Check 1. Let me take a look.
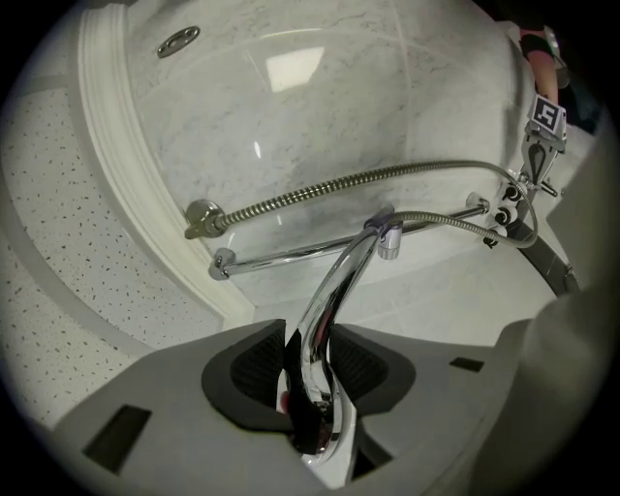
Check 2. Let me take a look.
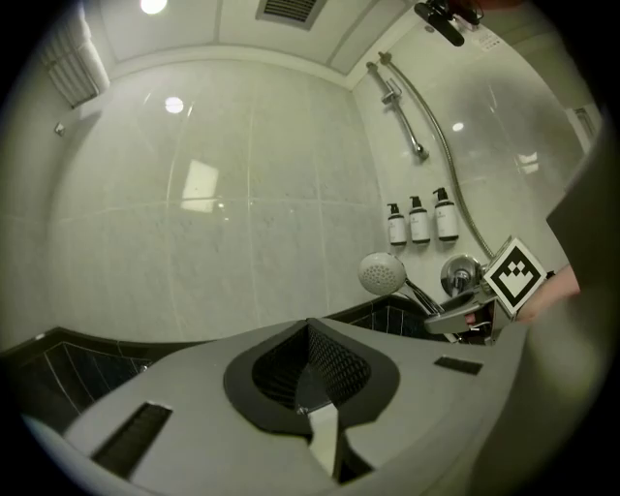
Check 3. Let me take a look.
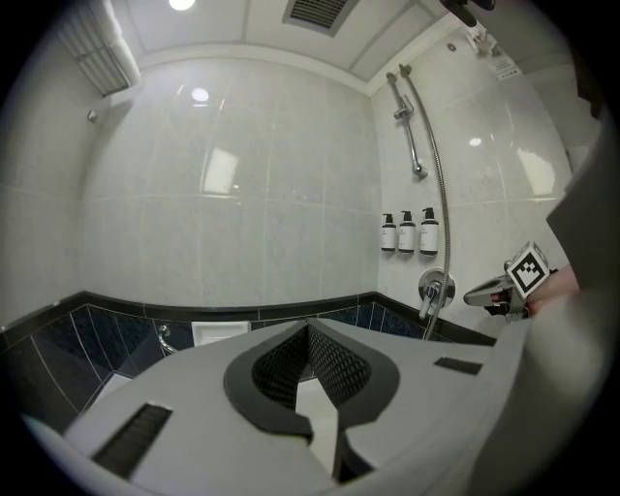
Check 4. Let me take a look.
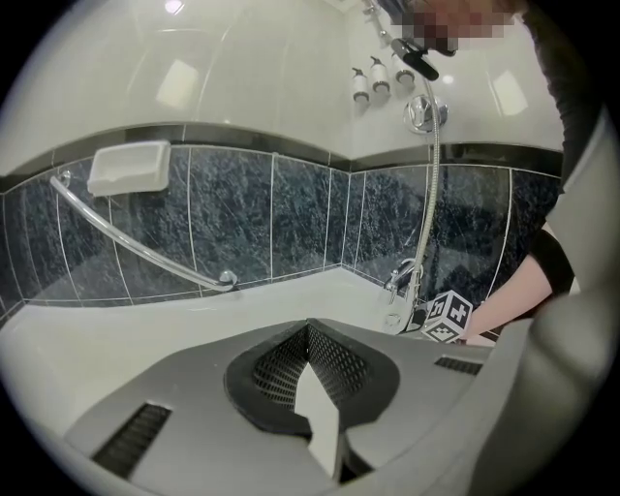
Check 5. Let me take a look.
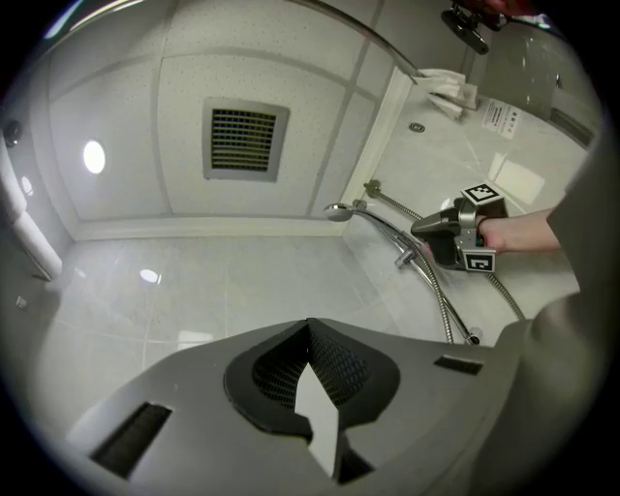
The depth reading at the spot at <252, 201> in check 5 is 559 mm.
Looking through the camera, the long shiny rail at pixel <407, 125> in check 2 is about 388 mm away.
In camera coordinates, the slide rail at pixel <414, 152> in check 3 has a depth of 448 mm.
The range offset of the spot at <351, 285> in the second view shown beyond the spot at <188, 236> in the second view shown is 198 mm.
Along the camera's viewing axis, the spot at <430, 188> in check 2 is 410 mm out.
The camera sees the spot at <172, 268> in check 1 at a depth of 221 mm.
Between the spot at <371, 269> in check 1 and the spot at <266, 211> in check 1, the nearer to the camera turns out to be the spot at <266, 211> in check 1.
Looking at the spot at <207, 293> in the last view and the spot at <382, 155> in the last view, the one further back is the spot at <382, 155> in the last view.
